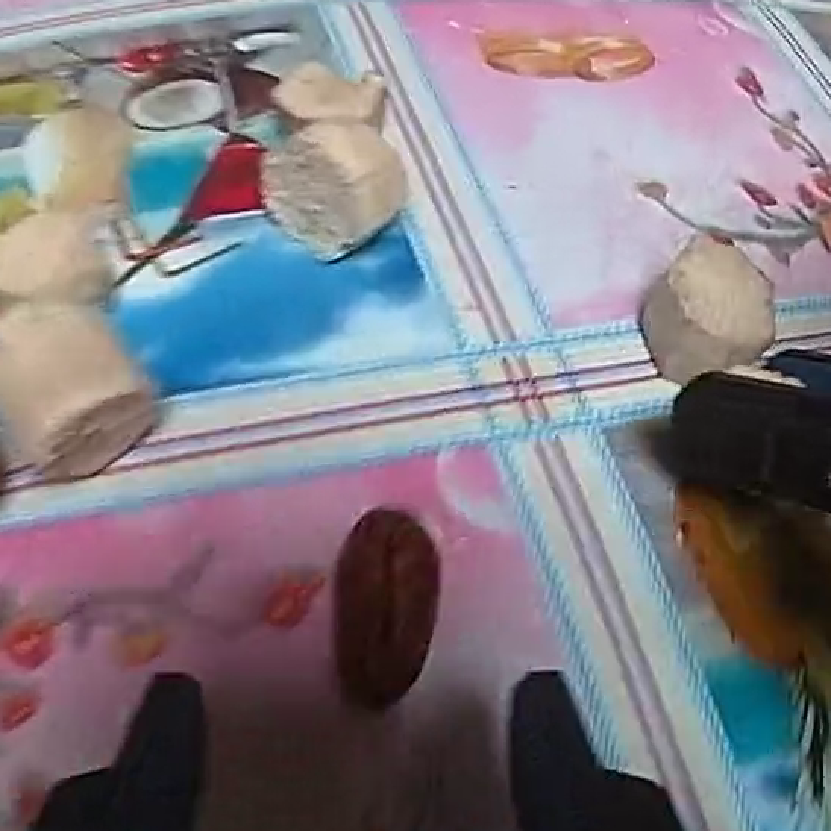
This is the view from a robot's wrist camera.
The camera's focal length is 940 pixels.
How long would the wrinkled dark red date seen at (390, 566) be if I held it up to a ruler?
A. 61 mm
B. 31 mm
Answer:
B.
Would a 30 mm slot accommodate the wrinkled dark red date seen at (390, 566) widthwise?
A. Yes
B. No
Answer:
A.
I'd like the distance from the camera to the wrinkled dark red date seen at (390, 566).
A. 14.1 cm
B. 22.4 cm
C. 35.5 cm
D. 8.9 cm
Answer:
A.
